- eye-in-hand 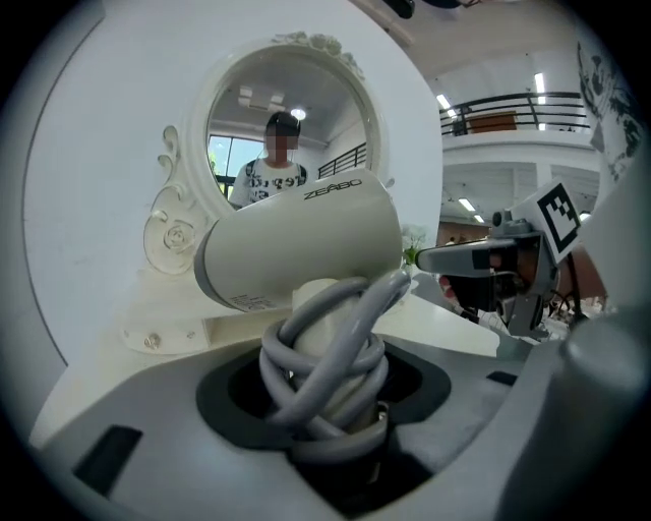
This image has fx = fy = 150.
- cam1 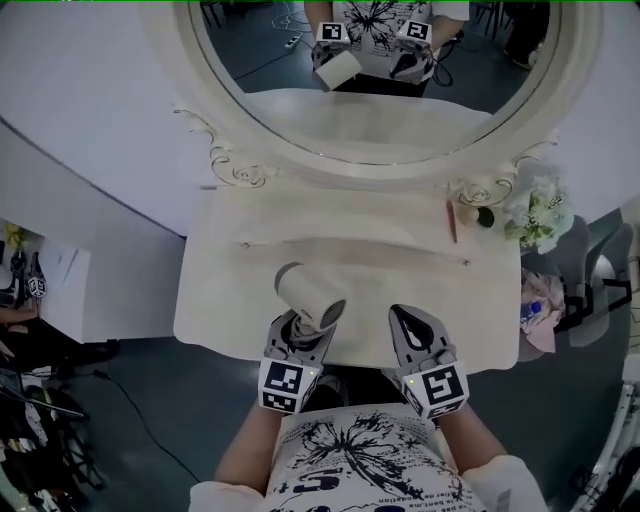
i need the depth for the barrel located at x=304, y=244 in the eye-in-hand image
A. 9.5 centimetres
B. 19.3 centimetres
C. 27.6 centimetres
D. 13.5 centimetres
A
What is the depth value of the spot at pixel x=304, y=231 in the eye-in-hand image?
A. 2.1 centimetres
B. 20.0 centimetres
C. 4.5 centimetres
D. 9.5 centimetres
D
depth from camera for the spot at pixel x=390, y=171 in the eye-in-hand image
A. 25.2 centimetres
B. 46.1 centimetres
B
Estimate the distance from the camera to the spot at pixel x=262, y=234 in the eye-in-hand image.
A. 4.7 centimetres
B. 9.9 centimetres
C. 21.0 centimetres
B
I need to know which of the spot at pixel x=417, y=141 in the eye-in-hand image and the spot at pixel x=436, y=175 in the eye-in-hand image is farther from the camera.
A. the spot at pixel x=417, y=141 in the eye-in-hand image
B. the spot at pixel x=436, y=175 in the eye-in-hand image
B
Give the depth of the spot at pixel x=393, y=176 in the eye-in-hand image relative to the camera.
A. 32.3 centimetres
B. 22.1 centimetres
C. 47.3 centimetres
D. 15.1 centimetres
C
